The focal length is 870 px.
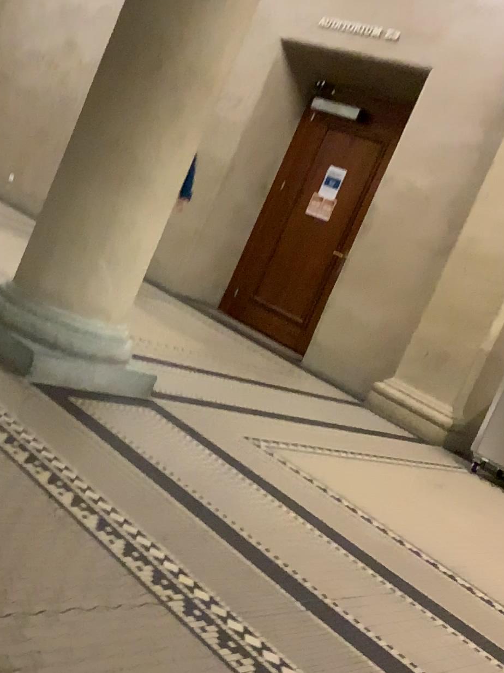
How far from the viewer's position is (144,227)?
372 cm

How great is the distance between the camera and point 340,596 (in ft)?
8.64

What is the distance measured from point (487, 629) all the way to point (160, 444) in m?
1.28

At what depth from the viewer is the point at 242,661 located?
6.54ft

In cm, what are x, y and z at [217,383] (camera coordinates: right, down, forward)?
(-19, 25, 470)

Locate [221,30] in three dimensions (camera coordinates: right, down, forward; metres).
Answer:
(-0.12, -1.26, 3.54)

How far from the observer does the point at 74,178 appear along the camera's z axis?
3.61 metres

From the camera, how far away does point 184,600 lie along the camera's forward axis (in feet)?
7.04

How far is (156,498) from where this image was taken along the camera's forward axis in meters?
2.74

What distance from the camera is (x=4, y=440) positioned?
8.53ft

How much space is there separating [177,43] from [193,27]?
0.31 ft

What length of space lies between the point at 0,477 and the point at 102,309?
4.80 feet

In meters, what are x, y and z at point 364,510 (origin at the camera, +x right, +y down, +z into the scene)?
(0.47, 0.72, 3.71)

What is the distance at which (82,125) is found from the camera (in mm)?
3637

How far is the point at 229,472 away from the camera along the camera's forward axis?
10.9ft
